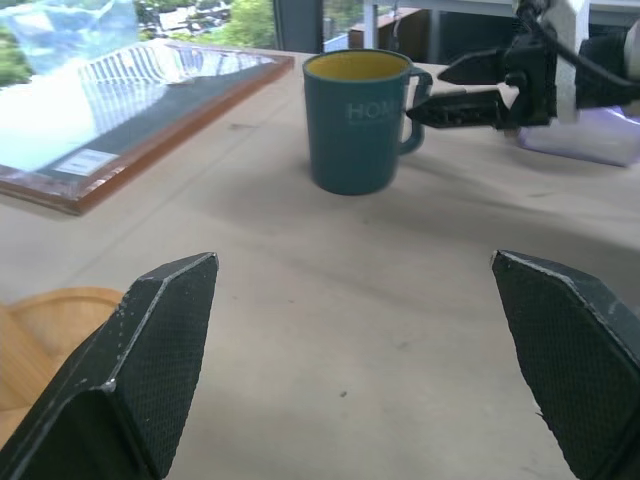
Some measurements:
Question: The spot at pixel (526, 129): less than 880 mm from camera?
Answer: Yes.

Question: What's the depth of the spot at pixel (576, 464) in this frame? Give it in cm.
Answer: About 6.8 cm.

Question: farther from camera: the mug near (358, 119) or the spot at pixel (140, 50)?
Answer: The spot at pixel (140, 50).

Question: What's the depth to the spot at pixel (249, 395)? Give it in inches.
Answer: About 7.4 in.

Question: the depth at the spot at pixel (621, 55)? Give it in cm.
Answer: About 22.9 cm.

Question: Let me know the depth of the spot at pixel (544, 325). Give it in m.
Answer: About 0.079 m.

